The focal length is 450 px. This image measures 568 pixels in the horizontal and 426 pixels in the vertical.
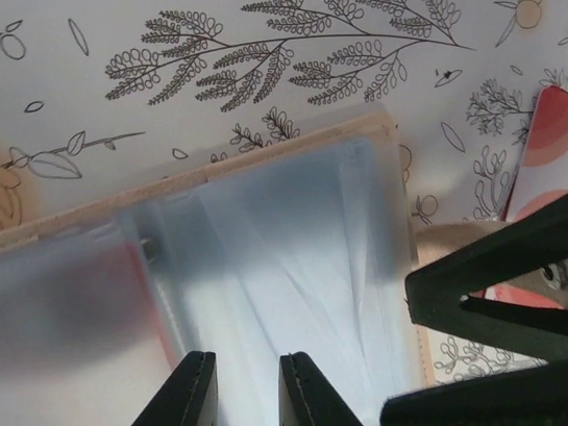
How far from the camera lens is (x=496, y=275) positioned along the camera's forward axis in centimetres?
11.8

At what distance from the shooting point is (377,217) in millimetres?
140

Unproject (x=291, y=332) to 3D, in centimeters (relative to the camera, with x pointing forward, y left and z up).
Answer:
(13.3, -0.2, -3.5)

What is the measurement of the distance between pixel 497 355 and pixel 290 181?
0.378 ft

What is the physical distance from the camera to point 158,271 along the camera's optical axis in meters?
0.114

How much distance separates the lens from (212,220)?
0.117 metres

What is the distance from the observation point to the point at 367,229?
0.455ft

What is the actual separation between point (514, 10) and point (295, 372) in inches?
5.37

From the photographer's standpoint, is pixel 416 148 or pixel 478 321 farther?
pixel 416 148

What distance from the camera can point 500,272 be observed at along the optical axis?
0.384 feet

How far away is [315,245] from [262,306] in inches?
0.91

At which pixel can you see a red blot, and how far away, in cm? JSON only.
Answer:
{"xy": [565, 136], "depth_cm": 16.9}

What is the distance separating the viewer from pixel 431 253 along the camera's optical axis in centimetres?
15.6

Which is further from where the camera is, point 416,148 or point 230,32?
point 416,148

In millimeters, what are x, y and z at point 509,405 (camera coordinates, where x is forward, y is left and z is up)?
(74, -35, -31)

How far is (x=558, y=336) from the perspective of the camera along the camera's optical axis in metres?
0.121

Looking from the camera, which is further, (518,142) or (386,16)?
(518,142)

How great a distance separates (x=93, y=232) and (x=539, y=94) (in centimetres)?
15.0
